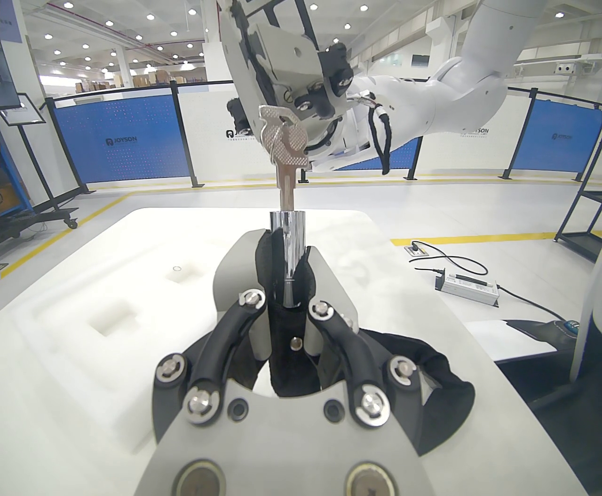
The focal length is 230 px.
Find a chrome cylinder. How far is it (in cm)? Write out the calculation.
Location: (287, 226)
Endpoints: (287, 210), (289, 307)
Size in the image = √((289 − 287)² + (307 − 210)²) = 97 px
True size ≈ 4.9 cm
Distance = focal length × true size / size in the image = 230 × 4.9 / 97 = 11.6 cm
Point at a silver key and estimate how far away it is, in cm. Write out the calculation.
Location: (283, 136)
Endpoints: (282, 107), (287, 210)
Size in the image = √((287 − 282)² + (210 − 107)²) = 103 px
True size ≈ 4.9 cm
Distance = focal length × true size / size in the image = 230 × 4.9 / 103 = 10.9 cm
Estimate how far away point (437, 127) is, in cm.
30.3
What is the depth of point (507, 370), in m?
0.449
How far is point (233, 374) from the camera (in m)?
0.073
